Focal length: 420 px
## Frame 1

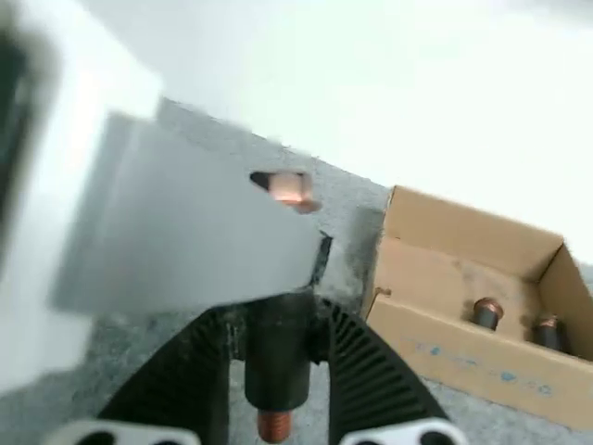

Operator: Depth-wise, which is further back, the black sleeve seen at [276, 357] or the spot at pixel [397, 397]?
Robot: black sleeve seen at [276, 357]
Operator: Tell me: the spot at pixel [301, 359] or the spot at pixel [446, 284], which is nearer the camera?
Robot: spot at pixel [301, 359]
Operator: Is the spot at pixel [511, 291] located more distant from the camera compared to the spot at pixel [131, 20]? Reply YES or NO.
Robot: NO
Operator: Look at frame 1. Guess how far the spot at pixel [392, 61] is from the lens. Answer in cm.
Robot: 43.8
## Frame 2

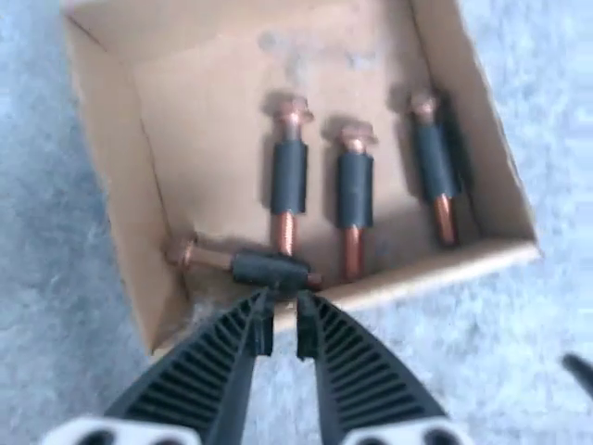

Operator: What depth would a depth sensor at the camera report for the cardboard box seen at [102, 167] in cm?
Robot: 17.7
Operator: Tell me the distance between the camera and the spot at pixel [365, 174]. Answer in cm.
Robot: 20.0
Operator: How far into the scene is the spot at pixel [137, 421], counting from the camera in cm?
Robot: 7.7
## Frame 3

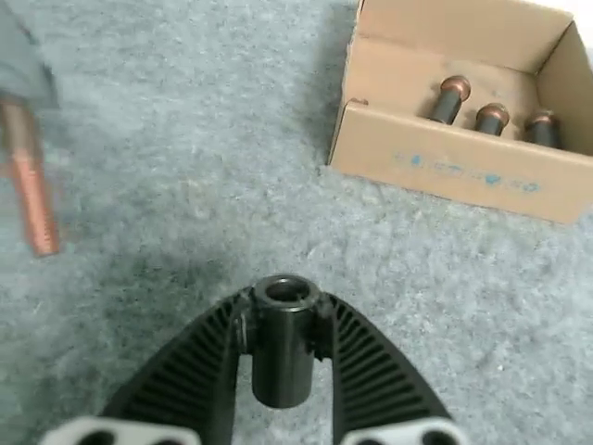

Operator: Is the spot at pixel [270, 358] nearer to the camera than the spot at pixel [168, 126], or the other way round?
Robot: spot at pixel [270, 358]
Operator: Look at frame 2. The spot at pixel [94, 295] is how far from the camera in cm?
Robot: 22.1
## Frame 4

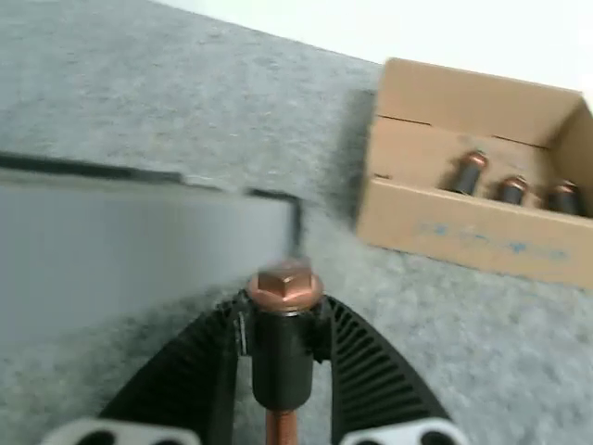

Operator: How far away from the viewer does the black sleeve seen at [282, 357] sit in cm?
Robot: 11.4
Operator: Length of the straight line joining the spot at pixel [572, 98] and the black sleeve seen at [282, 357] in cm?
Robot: 33.0
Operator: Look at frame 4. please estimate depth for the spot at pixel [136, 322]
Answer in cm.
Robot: 20.2
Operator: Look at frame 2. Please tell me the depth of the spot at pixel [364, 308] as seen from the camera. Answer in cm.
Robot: 21.1
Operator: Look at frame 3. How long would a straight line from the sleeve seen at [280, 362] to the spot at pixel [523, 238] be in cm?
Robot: 19.5
